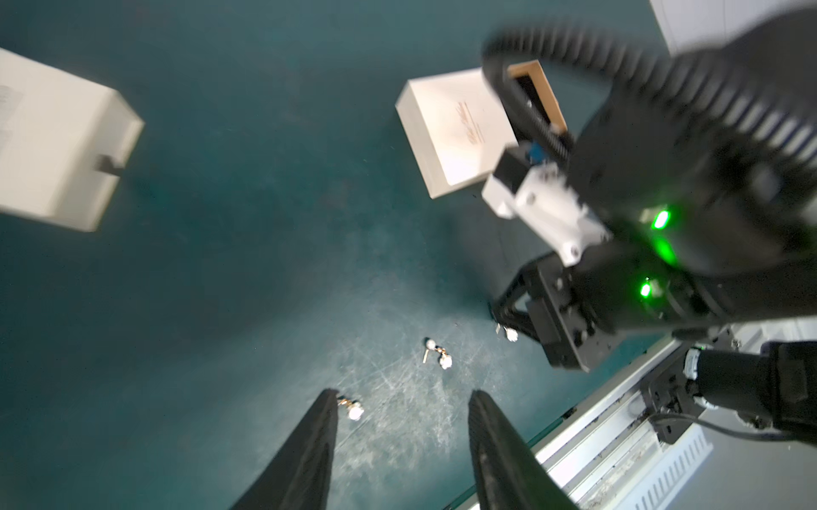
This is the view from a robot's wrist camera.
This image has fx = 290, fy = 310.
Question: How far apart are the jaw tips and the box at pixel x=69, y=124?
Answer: 22.8 centimeters.

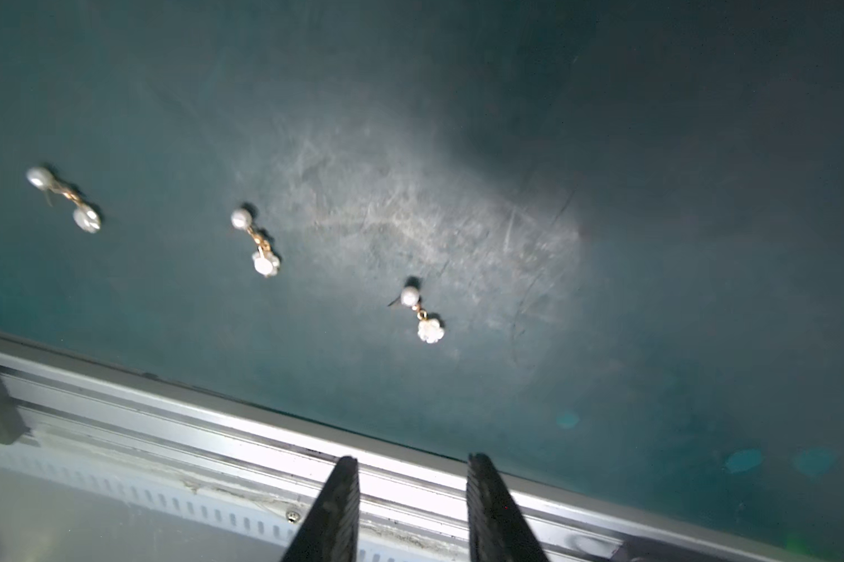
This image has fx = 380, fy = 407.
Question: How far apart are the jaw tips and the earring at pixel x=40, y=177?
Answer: 19.9 centimeters.

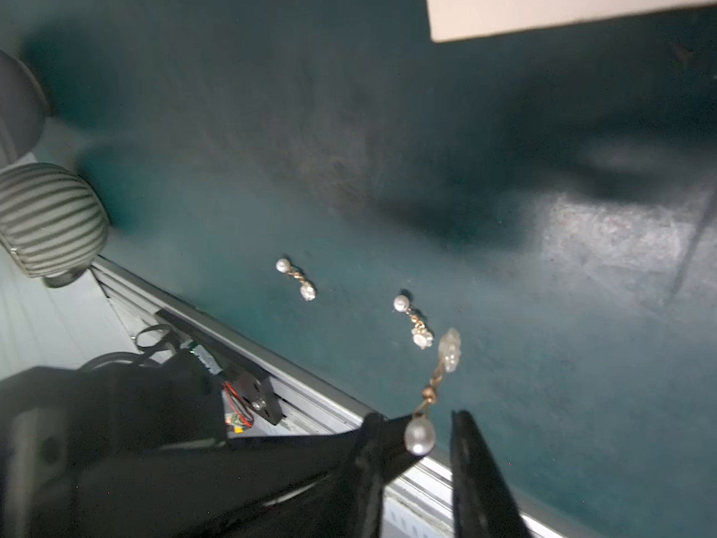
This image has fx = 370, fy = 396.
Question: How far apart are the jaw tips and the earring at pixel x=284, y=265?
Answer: 16.3 centimeters.

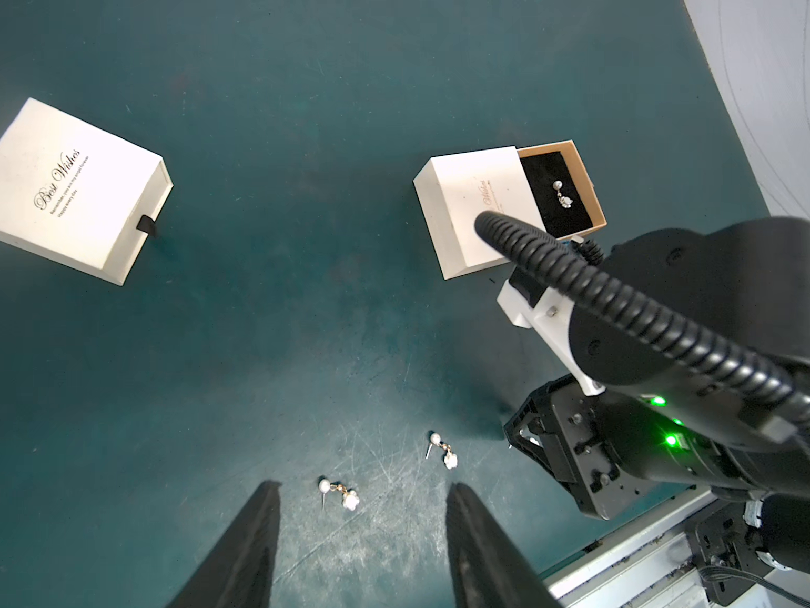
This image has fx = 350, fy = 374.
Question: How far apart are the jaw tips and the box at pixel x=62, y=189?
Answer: 24.0 centimeters.

